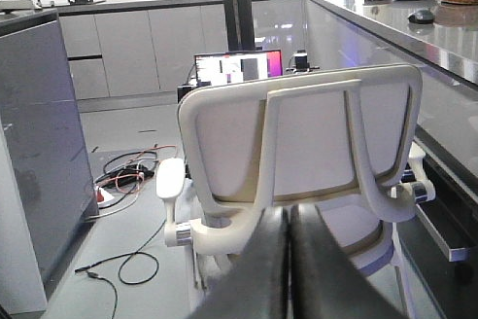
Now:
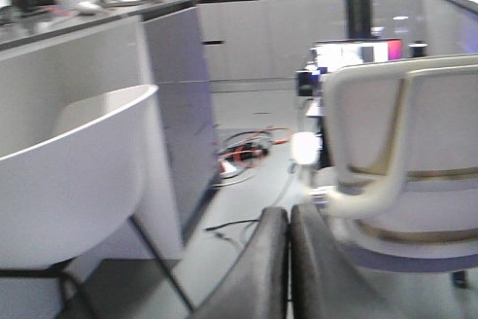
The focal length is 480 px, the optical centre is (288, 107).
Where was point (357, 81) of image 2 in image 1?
[215, 104]
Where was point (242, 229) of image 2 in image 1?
[118, 265]
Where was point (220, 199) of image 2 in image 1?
[95, 233]
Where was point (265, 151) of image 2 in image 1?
[149, 173]
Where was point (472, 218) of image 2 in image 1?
[347, 236]
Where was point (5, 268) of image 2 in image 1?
out of view
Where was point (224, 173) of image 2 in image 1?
[102, 202]
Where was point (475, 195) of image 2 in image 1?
[347, 214]
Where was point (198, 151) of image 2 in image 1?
[67, 181]
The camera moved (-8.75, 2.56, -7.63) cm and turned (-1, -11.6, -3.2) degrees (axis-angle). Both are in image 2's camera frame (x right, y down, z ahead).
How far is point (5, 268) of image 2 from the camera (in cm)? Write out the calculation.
Same point in image 1: out of view, so can't triangulate
Depth ≈ 112.6 cm
